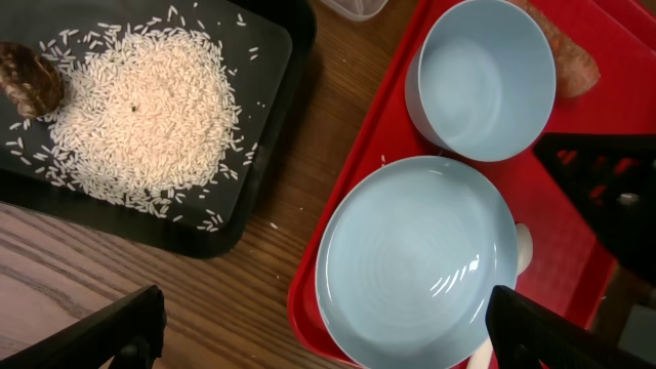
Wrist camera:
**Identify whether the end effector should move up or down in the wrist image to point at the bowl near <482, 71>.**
up

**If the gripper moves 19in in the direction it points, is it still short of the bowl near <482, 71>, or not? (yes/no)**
no

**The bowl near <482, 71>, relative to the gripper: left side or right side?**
right

